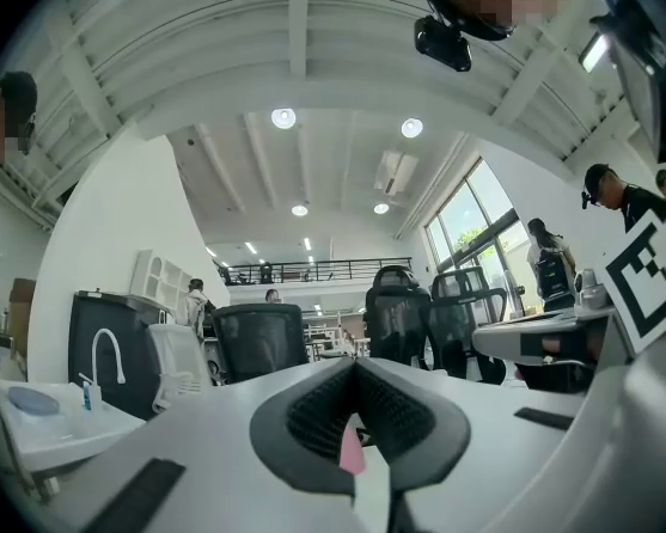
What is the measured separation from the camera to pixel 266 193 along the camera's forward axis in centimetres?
571.4

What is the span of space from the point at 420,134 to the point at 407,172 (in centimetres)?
106.5

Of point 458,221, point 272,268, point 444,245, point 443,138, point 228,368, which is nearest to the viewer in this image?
point 228,368

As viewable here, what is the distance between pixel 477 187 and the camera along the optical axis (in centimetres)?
332.1

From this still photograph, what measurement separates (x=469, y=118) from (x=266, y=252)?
6.323 meters

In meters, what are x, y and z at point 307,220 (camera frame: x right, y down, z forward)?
(-0.901, -1.631, 6.331)

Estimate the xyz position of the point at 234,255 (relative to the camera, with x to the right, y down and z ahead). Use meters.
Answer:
(-3.528, -0.408, 6.185)

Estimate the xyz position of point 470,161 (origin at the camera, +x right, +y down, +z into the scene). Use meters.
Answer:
(3.082, -2.430, 3.124)

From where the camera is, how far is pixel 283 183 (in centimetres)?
540.3

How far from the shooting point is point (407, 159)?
395.9 centimetres

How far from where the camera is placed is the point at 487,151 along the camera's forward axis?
8.629ft

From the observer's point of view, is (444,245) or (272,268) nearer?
(444,245)

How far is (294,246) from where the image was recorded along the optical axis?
20.667ft

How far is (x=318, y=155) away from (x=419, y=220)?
11.874 feet

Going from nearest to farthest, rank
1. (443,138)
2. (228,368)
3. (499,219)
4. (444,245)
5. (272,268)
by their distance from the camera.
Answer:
(228,368)
(499,219)
(443,138)
(444,245)
(272,268)

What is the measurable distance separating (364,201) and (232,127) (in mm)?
4392

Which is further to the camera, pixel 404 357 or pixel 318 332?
pixel 318 332

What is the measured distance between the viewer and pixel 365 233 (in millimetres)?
6363

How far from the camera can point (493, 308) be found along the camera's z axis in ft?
2.485

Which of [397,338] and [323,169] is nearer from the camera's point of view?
[397,338]

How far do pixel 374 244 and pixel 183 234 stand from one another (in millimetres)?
5443

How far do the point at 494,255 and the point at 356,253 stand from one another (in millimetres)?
4088

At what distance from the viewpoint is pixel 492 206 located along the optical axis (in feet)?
9.935
